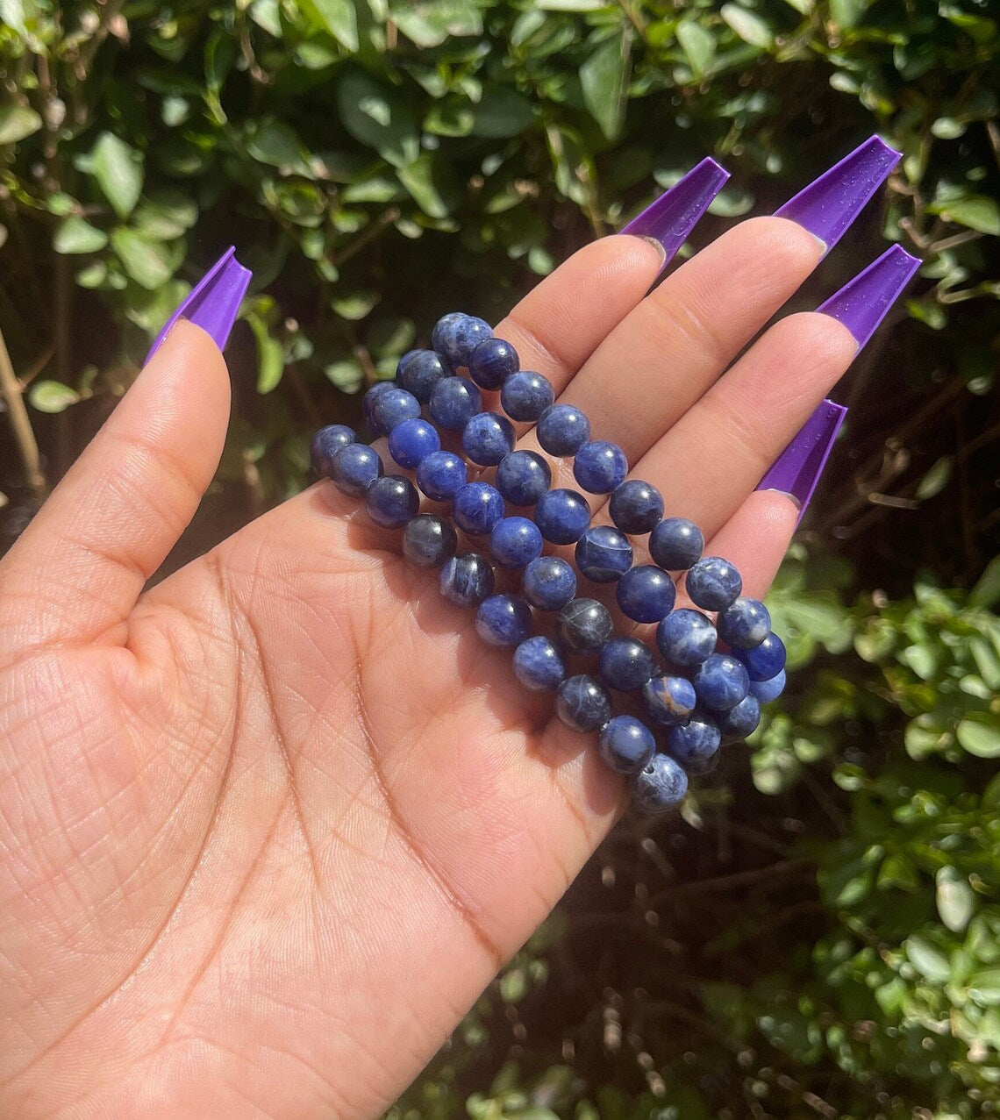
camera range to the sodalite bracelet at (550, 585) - 0.217 m.
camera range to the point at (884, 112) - 0.227 m.
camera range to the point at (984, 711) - 0.236 m.
